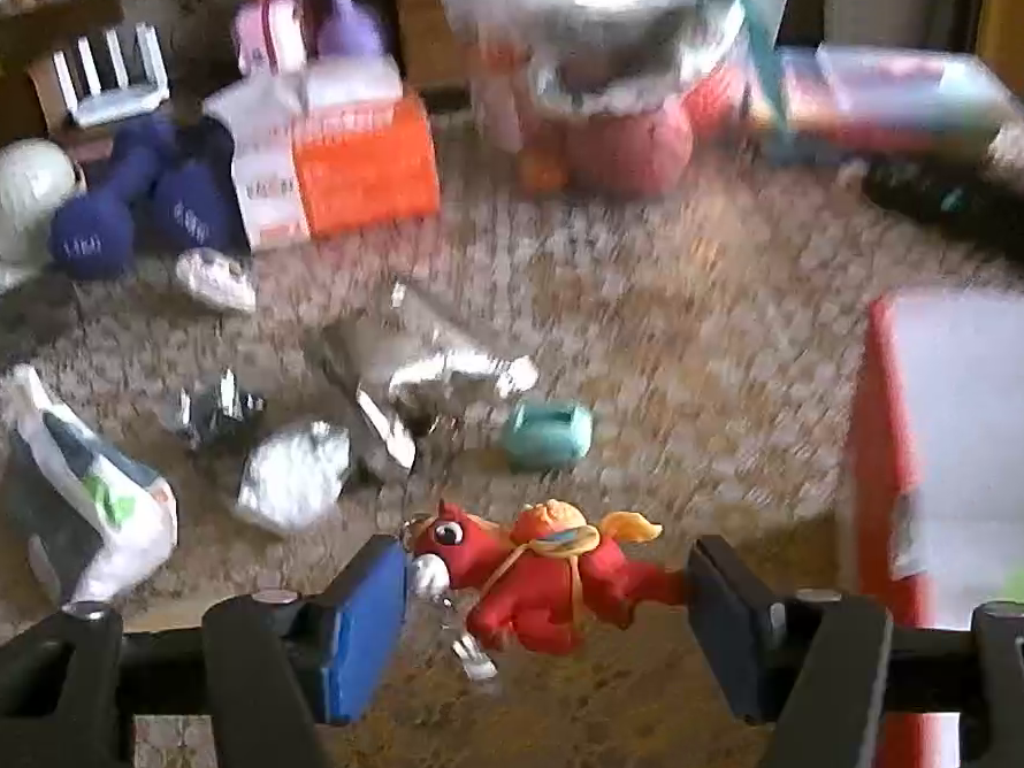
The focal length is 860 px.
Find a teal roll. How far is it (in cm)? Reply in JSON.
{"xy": [550, 435], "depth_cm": 36.4}
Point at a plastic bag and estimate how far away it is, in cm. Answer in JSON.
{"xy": [96, 492], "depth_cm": 29.8}
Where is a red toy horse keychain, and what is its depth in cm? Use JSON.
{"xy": [544, 578], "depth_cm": 13.2}
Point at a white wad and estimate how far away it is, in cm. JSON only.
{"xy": [297, 469], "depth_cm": 34.6}
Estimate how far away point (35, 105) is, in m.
1.602
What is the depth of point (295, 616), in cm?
9.3
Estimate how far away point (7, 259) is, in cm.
54.0
